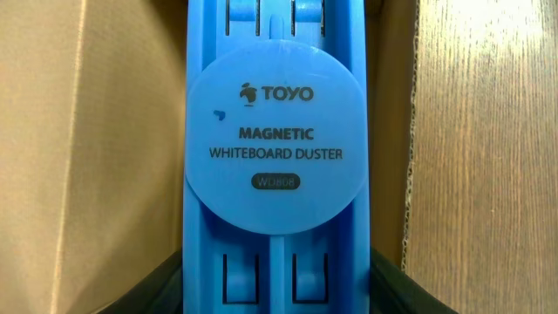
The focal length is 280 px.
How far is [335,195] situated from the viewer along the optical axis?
7.3cm

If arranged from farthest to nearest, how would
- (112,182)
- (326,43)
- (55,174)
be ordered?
(112,182) → (55,174) → (326,43)

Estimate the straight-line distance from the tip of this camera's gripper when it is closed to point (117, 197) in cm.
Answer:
9.5

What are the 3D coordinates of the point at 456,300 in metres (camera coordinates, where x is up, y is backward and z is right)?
(-0.089, -0.176, 0.111)

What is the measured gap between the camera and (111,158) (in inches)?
5.40

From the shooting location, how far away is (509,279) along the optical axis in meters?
0.171

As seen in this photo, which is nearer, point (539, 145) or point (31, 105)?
point (31, 105)

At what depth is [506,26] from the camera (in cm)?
17.7

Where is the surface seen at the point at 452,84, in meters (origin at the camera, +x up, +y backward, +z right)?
(0.048, -0.182, 0.112)

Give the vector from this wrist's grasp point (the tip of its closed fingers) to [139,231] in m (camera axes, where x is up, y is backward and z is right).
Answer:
(-0.008, -0.063, -0.078)

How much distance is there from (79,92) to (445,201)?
0.681ft

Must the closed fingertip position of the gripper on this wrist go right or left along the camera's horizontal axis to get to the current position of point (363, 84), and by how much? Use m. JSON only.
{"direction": "right", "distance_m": 0.024}

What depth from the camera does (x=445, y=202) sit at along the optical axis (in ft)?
0.589

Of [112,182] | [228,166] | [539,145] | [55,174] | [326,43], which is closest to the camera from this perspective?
[228,166]

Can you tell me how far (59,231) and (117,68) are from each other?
77 mm

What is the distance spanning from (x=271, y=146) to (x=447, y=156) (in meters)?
0.153

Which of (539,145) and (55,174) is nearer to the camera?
(55,174)

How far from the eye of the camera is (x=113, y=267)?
142 millimetres

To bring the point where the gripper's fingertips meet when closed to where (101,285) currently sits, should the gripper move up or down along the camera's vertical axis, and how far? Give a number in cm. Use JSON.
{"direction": "down", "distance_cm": 2.8}

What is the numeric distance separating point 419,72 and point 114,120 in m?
0.184

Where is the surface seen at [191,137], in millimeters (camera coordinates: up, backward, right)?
(5, -74, -23)

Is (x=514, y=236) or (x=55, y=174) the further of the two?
(x=514, y=236)

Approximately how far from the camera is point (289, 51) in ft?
0.248

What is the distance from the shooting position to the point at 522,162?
172 millimetres

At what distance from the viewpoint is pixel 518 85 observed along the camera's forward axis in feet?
0.572

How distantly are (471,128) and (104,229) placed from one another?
218 mm

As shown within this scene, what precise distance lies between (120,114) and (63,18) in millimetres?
45
